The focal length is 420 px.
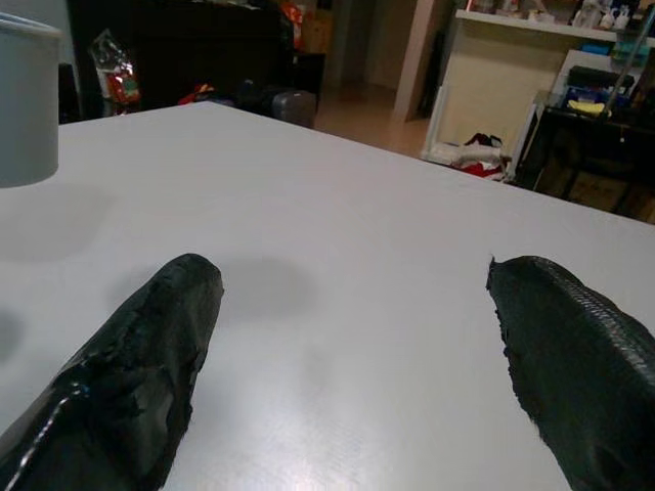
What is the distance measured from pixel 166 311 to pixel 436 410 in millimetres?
202

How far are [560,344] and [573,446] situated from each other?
17mm

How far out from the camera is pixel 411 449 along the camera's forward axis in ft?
0.696

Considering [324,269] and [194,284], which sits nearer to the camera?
[194,284]

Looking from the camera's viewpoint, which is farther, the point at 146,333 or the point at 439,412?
the point at 439,412

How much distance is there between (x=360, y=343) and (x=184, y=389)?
0.210 meters

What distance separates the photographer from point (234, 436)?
209 mm

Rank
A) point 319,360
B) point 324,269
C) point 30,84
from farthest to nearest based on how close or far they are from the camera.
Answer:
point 324,269, point 319,360, point 30,84

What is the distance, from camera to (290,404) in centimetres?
22.9

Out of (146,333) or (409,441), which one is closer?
(146,333)

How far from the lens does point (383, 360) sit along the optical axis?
10.41 inches

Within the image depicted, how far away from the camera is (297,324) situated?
28.5 centimetres

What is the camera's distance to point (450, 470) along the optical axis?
0.671ft

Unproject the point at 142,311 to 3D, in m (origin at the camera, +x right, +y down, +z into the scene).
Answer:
(-0.031, 0.012, 0.070)

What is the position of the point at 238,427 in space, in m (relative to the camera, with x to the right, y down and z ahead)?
(-0.046, 0.095, 0.214)

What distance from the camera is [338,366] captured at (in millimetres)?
256

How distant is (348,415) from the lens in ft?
0.742

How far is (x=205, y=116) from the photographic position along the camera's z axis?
2.634ft

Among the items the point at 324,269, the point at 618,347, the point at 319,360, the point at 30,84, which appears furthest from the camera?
the point at 324,269

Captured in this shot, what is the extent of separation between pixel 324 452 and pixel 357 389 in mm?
45

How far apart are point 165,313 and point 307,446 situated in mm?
163

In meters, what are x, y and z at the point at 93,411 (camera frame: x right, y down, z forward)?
(-0.032, 0.023, 0.057)

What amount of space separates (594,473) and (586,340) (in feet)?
0.068
